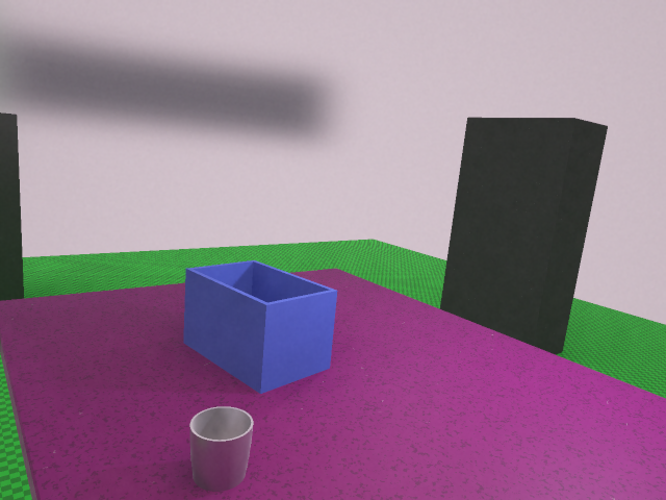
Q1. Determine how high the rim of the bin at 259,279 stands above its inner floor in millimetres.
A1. 106 mm.

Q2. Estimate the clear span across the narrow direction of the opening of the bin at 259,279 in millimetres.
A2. 106 mm.

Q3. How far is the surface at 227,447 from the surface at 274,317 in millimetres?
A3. 189 mm.

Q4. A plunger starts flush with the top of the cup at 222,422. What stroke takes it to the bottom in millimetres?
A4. 45 mm.

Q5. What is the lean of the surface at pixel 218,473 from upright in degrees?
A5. 6 degrees.

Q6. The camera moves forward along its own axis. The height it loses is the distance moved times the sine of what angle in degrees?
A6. 12 degrees.

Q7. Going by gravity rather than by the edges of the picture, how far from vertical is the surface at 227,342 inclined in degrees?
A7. 0 degrees.

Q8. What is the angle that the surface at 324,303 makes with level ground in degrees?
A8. 90 degrees.

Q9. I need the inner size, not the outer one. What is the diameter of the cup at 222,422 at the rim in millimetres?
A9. 51 mm.

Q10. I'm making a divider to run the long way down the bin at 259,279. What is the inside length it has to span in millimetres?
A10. 171 mm.

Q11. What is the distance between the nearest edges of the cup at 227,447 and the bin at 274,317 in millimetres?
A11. 121 mm.

